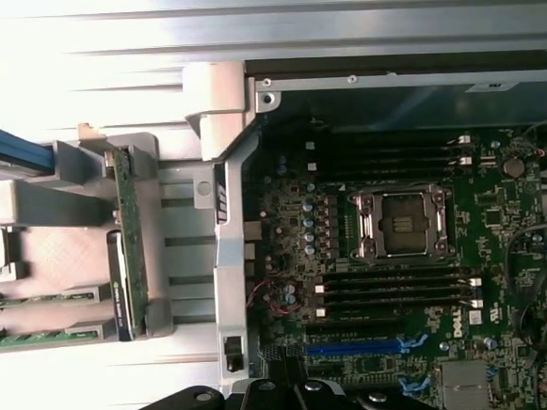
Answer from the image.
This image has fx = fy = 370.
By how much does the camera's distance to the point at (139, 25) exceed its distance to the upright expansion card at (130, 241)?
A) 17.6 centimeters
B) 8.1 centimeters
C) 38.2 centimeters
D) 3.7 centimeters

B) 8.1 centimeters

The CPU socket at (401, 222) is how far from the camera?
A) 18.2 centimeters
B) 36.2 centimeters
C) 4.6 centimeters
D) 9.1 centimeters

B) 36.2 centimeters

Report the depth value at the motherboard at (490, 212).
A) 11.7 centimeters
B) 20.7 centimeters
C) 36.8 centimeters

C) 36.8 centimeters

